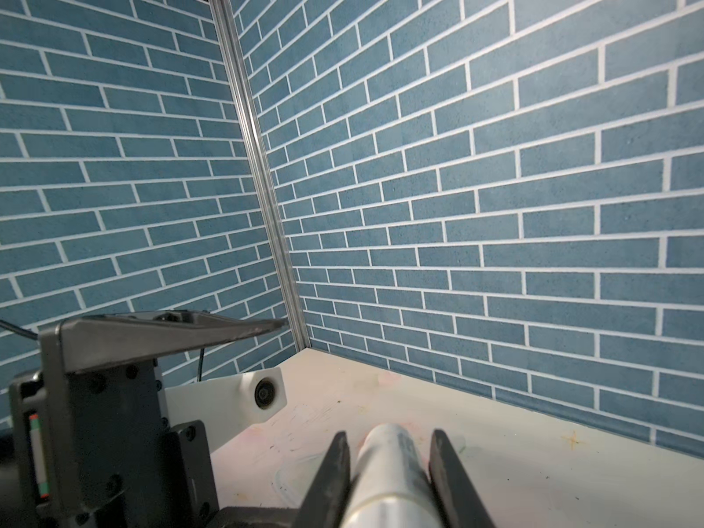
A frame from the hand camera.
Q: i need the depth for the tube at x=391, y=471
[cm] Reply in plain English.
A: The tube at x=391, y=471 sits about 7 cm away.
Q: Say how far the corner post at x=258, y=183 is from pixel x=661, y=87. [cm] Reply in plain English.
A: About 78 cm apart.
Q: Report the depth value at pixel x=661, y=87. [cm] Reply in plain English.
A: About 28 cm from the camera.
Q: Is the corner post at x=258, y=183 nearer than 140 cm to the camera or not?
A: yes
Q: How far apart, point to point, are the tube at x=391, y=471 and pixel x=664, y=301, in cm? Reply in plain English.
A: ~44 cm
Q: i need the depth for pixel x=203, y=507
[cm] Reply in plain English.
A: The depth is 17 cm.
